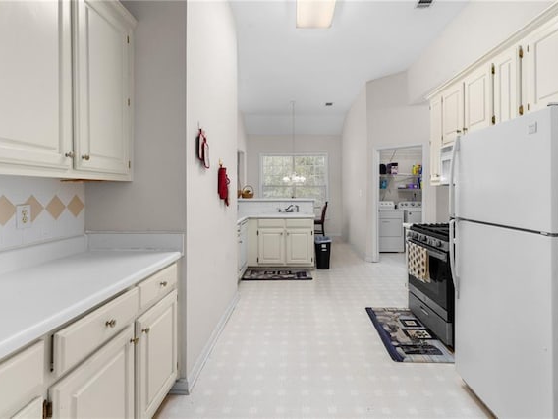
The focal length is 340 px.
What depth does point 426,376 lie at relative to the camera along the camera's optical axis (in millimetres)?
2244

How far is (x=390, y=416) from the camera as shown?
1.85m

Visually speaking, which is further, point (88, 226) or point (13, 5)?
point (88, 226)

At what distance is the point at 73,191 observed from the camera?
2.02m

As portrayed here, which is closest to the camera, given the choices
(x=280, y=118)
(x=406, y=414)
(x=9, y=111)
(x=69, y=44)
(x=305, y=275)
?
(x=9, y=111)

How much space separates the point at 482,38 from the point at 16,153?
3.91 m

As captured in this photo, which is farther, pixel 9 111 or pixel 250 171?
pixel 250 171

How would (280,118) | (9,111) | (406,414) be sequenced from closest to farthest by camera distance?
(9,111) → (406,414) → (280,118)

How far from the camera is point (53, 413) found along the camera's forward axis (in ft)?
3.31

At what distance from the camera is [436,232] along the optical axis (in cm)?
272

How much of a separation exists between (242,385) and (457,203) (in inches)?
69.9

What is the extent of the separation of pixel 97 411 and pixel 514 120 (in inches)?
83.3

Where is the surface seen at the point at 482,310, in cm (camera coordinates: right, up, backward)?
(111, -55, -182)

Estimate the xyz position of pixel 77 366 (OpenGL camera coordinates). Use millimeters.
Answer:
(-657, -511, -1122)

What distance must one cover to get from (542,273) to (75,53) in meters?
2.24

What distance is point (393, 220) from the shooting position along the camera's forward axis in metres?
7.11

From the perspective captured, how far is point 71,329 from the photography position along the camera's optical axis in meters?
1.08

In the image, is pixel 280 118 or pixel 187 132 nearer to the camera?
pixel 187 132

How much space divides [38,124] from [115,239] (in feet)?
3.01

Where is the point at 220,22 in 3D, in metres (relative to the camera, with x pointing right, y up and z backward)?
(-0.51, 1.65, -3.01)

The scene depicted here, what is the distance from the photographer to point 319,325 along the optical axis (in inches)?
123

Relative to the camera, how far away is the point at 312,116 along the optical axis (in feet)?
26.6

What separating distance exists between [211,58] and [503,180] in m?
2.23
